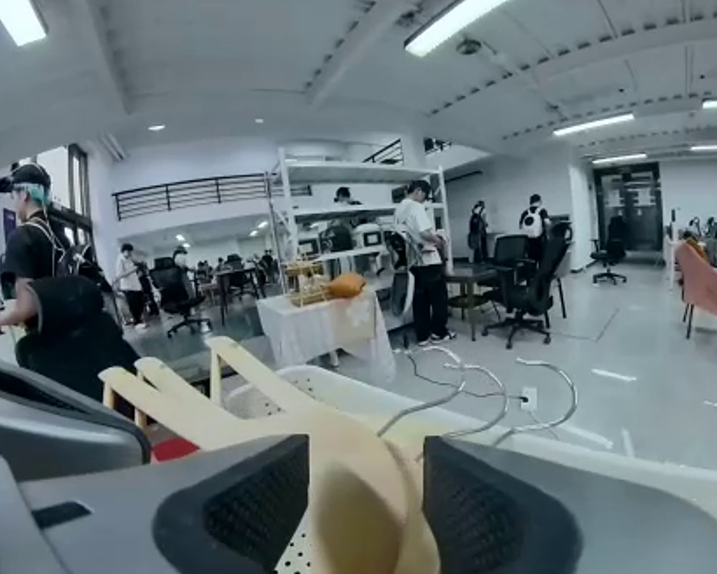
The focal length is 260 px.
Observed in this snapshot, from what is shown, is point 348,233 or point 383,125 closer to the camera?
point 348,233

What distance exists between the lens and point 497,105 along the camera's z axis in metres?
3.171

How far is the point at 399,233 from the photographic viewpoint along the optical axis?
2.386 metres

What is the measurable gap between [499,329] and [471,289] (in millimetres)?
591

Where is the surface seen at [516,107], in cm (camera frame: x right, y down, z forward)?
(230.1, -268.4, 317.7)

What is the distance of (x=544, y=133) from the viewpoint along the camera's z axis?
12.404 ft

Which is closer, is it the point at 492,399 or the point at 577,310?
the point at 492,399

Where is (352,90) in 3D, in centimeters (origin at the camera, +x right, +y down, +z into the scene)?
(-8.1, -237.4, 282.0)

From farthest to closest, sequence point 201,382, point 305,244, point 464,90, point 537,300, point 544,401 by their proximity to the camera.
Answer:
point 464,90 > point 305,244 > point 537,300 > point 544,401 > point 201,382

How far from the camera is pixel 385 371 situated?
5.550 ft

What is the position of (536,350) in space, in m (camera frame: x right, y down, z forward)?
(1.528, 0.532, 1.977)

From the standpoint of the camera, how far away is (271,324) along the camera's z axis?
1624mm

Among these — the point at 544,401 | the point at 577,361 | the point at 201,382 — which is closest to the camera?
the point at 201,382

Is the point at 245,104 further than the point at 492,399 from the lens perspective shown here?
Yes

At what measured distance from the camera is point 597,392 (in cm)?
129.0

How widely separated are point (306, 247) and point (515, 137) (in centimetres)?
446.7

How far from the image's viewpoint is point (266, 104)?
2764mm

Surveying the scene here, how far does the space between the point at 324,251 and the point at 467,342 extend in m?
1.643

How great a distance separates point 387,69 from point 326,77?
27.34 inches

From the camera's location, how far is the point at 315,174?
2.555 m

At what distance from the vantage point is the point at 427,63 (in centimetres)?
235.0

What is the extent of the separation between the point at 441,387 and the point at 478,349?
0.672 meters

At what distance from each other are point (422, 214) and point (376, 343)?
49.25 inches
